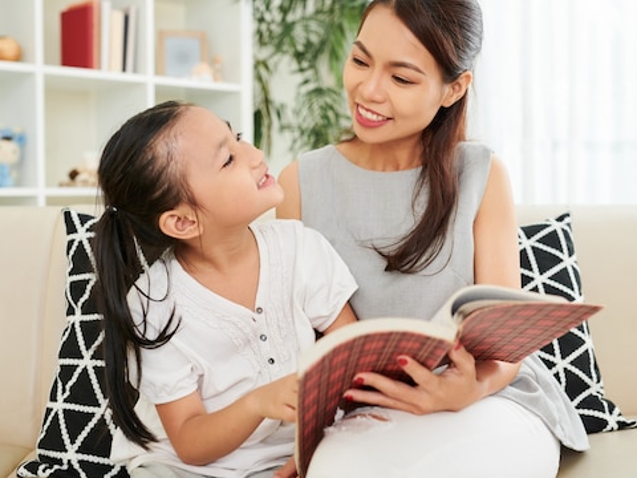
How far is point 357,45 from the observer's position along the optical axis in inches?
58.0

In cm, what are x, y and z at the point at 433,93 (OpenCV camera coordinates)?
(20, -25, 144)

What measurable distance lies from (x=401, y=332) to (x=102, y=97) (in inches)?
107

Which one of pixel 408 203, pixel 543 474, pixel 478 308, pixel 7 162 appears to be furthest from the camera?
pixel 7 162

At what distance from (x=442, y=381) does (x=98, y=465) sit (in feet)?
2.16

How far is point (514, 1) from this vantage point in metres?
3.33

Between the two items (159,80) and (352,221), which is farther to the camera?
(159,80)

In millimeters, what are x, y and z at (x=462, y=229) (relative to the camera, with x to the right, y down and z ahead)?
(254, -18, 1468)

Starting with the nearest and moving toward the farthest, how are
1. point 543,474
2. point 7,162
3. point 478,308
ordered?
1. point 478,308
2. point 543,474
3. point 7,162

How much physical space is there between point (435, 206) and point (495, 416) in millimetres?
420

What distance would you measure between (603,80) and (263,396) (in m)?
2.33

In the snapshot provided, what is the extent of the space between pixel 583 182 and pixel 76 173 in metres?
1.91

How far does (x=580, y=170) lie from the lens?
314 centimetres

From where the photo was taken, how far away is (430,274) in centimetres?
146

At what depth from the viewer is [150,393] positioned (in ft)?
4.24

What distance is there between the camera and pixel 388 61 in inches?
55.9

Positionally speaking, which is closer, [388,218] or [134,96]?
[388,218]

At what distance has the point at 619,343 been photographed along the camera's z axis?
175 cm

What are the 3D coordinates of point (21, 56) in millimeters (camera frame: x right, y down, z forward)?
(-1047, -645, 2988)

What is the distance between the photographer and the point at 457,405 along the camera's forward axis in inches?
46.2

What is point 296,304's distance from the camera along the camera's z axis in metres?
1.37

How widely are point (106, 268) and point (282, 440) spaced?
0.39 m

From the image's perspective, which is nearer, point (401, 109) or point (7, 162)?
point (401, 109)
